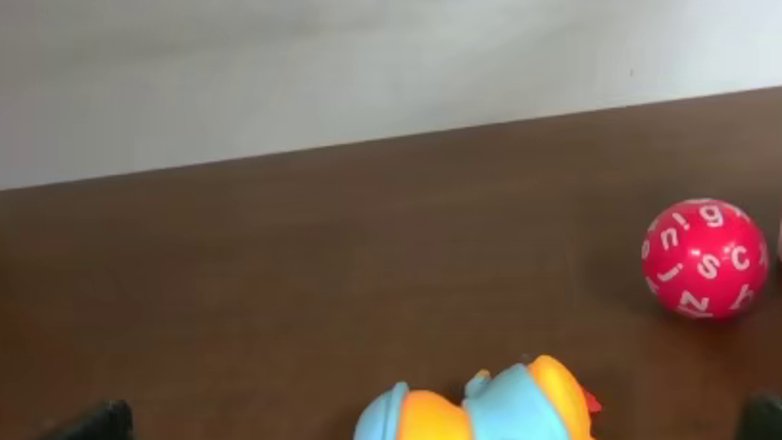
Does dragging the red numbered ball rightward take it away from the middle of the image?
Yes.
To get the red numbered ball more centred, should the arm rotate the camera a bit right?
Yes.
